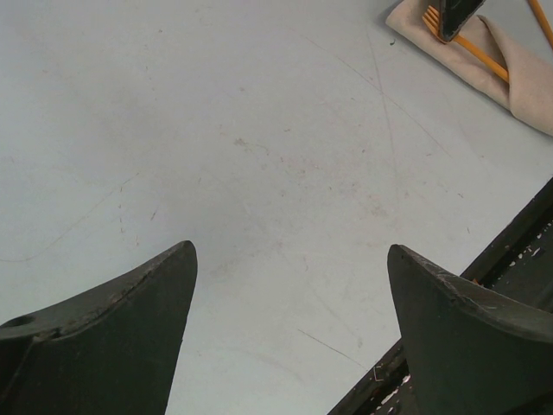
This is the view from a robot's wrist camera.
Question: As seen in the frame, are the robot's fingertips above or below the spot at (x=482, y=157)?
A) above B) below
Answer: B

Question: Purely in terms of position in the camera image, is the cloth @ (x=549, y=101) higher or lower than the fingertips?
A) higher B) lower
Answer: A

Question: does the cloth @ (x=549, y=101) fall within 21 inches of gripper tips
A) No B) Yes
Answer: B

